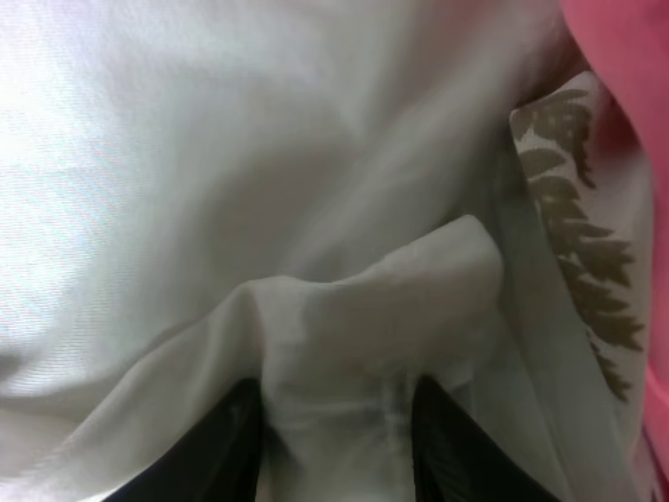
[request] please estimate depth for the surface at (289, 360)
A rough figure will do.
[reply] 9 centimeters
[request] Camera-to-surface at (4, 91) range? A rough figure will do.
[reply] 9 centimeters
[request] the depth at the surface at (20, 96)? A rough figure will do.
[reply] 9 centimeters
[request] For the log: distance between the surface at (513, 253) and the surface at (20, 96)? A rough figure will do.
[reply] 10 centimeters
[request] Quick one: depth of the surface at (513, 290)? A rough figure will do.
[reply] 9 centimeters
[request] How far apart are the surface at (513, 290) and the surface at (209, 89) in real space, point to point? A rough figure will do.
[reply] 7 centimeters
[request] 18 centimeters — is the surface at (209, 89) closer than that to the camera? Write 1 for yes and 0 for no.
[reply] 1
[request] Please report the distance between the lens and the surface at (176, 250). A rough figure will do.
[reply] 9 centimeters
